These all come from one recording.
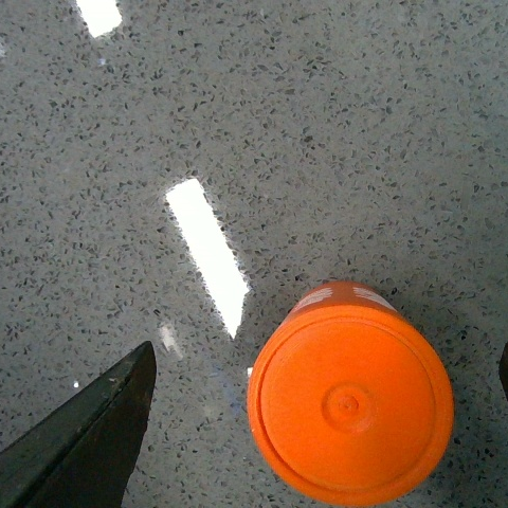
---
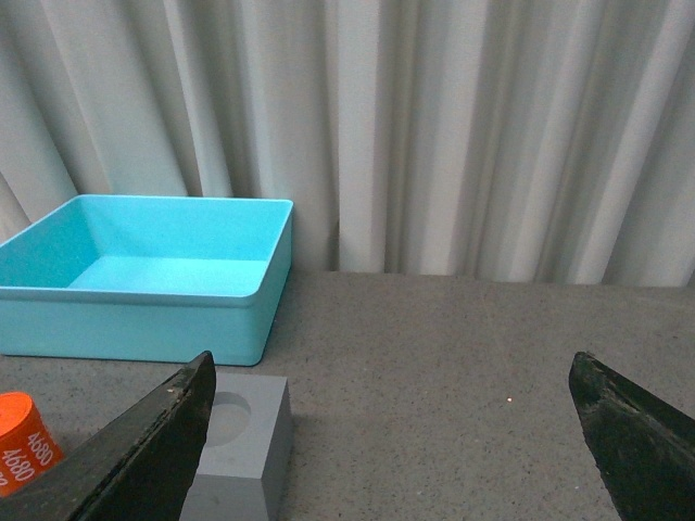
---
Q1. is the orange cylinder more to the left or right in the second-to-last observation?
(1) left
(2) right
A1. 2

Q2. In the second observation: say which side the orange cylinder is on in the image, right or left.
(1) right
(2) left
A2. 2

